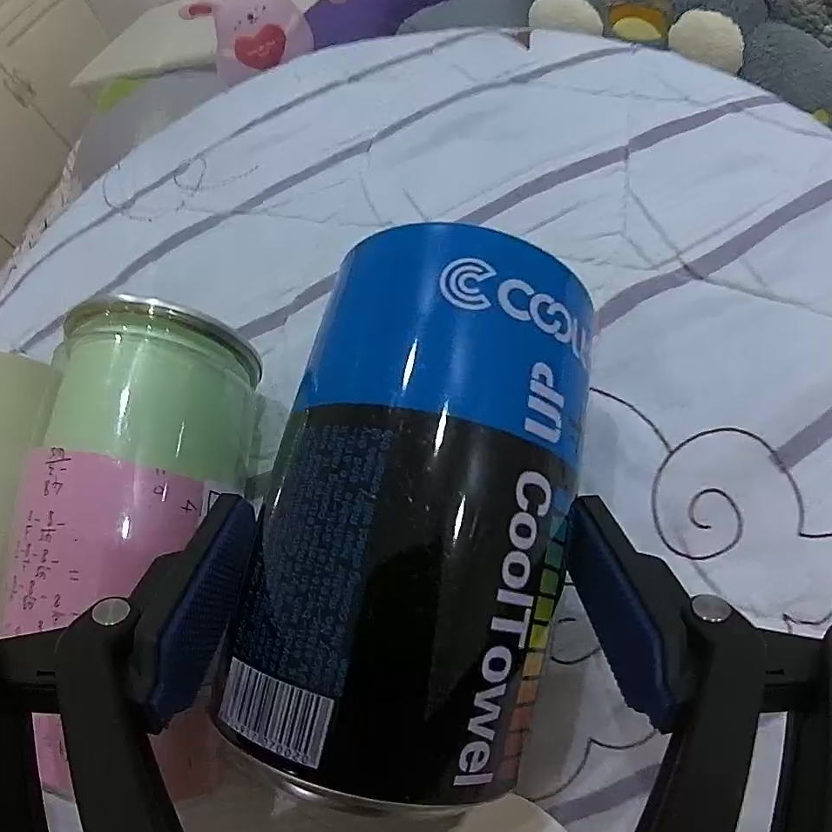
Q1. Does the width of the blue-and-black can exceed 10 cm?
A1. No

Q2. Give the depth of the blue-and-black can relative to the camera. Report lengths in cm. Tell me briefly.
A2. About 7.8 cm.

